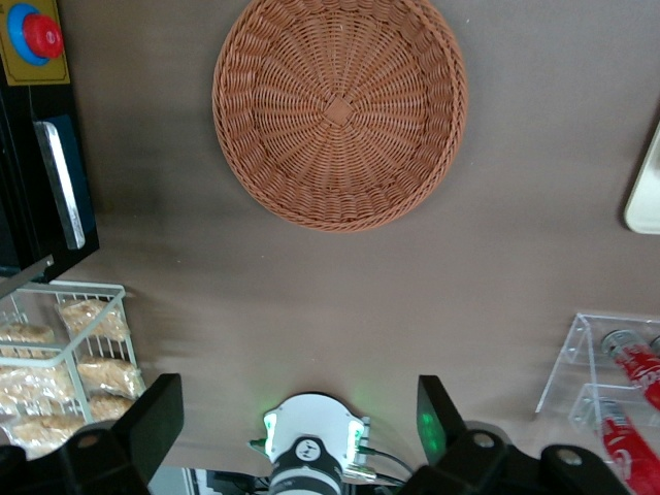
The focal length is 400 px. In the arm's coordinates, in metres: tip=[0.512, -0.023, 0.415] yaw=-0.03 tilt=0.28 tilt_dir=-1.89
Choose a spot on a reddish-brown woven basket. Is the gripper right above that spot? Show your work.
Reddish-brown woven basket: pixel (340, 95)
Going straight down, the gripper lands at: (346, 163)
Offset right in the picture ~ -0.007 m
Offset up in the picture ~ 0.084 m
Picture right, in the arm's axes = (cos(yaw), sin(yaw)) = (cos(-0.03), sin(-0.03)) = (1.000, -0.030)
Picture up, in the arm's axes = (-sin(yaw), cos(yaw)) = (0.030, 1.000)
Move = offset right * picture right + offset up * picture up = -0.007 * (1.000, -0.030) + 0.084 * (0.030, 1.000) = (-0.004, 0.084) m
Target = tip + move = (0.512, -0.023) + (-0.004, 0.084) = (0.508, 0.061) m
Distance to move = sqrt((-0.004)**2 + 0.084**2) = 0.084 m
Lined up (within 0.02 m)? 0.084 >= 0.02, so no
